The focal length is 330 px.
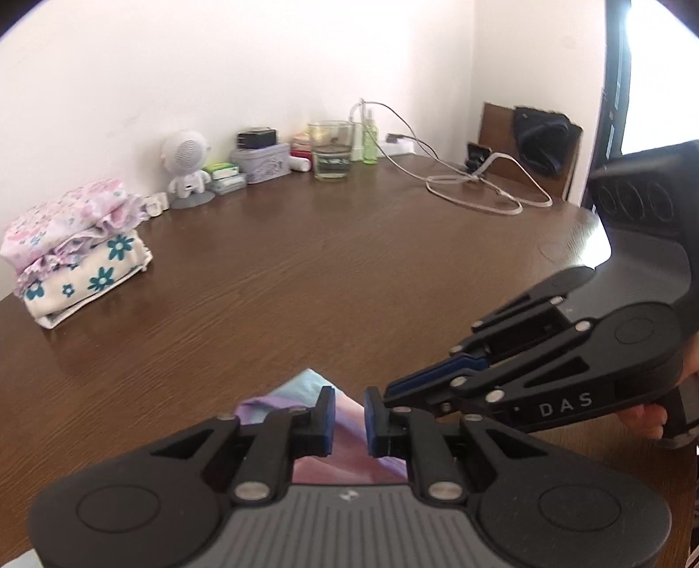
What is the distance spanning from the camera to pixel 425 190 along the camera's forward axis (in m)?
0.552

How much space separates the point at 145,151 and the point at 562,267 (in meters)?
0.663

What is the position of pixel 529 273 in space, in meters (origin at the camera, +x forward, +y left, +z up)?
(0.338, -0.206, 0.016)

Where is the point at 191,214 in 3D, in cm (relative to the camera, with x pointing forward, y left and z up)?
(47.4, 25.0, 11.5)

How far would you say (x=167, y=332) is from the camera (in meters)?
0.251

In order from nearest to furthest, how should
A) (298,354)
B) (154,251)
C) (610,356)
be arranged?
(610,356)
(298,354)
(154,251)

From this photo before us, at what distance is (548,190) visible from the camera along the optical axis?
3.233ft

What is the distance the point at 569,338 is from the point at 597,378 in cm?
2.9

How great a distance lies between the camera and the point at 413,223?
16.97 inches

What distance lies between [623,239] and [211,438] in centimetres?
19.8

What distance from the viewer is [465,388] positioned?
0.419 feet

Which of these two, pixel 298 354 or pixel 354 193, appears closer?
pixel 298 354

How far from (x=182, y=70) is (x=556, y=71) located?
1387 millimetres

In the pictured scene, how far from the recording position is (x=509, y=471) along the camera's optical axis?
0.186ft

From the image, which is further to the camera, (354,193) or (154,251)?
(354,193)

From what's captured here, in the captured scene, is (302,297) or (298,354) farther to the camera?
(302,297)

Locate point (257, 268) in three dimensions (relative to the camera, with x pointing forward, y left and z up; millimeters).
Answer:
(332, 96, 17)

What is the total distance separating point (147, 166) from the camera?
474 millimetres

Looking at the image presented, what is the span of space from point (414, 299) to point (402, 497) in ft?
0.800

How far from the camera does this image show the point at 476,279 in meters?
0.320

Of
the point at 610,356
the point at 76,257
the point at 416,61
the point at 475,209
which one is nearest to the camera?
the point at 610,356

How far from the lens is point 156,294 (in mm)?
296

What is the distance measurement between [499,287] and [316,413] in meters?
0.264
